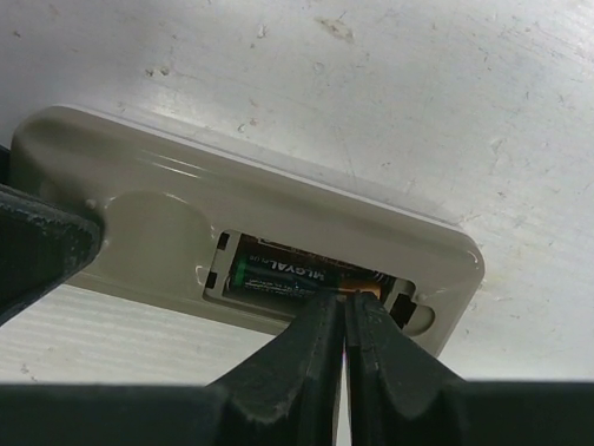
(1) Which one is closer up, the point at (317, 28) or the point at (581, 349)?
a: the point at (581, 349) b: the point at (317, 28)
Solution: b
(2) Which one is closer up, the point at (461, 347) or the point at (294, 374)?
a: the point at (294, 374) b: the point at (461, 347)
Solution: a
(3) Which one is closer up, the point at (154, 355) or the point at (387, 293)?
a: the point at (387, 293) b: the point at (154, 355)
Solution: a
